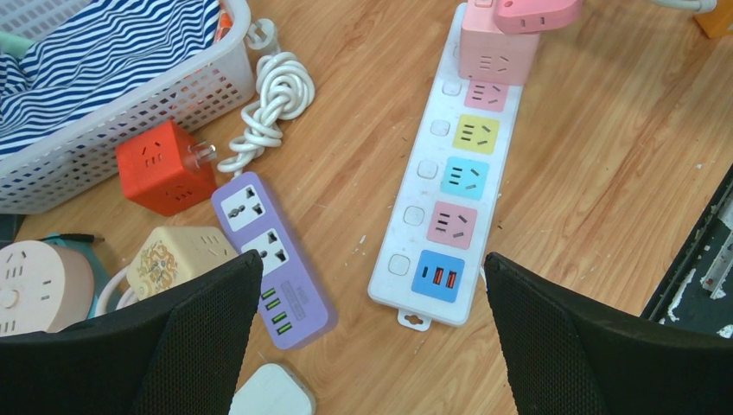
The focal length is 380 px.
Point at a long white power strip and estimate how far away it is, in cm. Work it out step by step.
Position in the image: (434, 244)
Edges: (411, 157), (499, 185)
Span in the image = √((499 − 411)² + (185 − 157)²) = 92 px
True span ≈ 7.6 cm
Distance from the camera = focal length × true span ÷ span in the image = 380 × 7.6 ÷ 92 = 31.4 cm
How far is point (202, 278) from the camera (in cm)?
11.0
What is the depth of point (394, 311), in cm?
30.9
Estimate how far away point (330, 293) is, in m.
0.323
